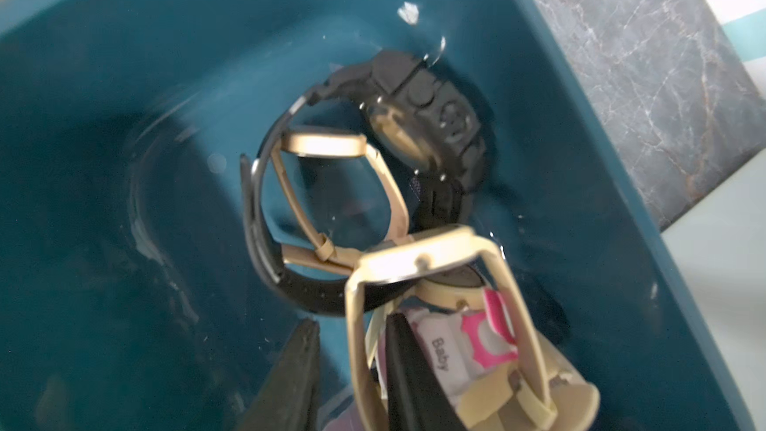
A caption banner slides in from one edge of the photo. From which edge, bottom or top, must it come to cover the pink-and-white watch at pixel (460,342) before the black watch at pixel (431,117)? Bottom
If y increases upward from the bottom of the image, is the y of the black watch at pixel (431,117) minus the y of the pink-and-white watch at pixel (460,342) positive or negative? Positive
